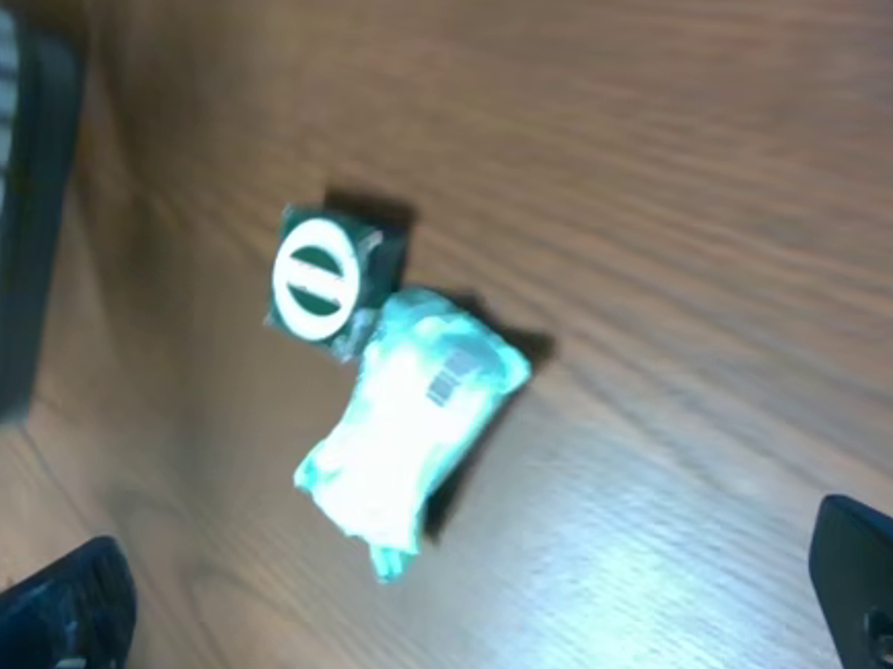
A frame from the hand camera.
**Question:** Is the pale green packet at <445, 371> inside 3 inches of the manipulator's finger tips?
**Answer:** No.

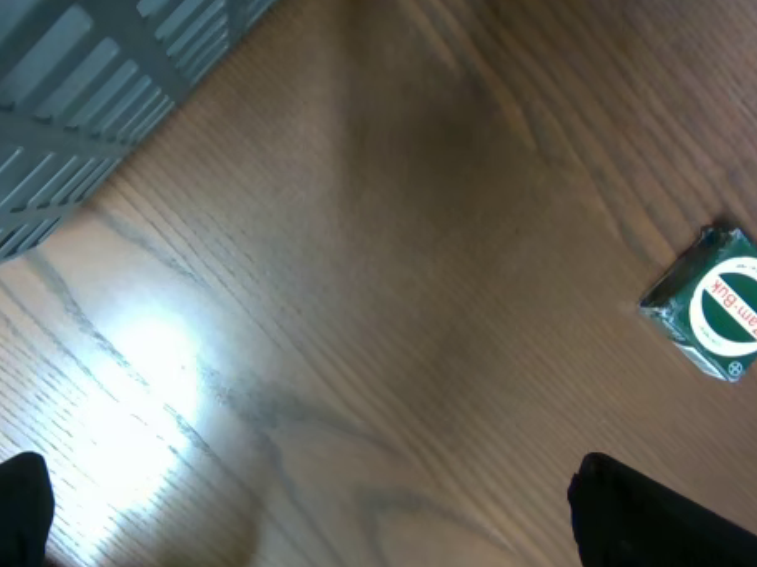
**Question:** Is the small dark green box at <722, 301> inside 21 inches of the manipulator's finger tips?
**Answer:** Yes.

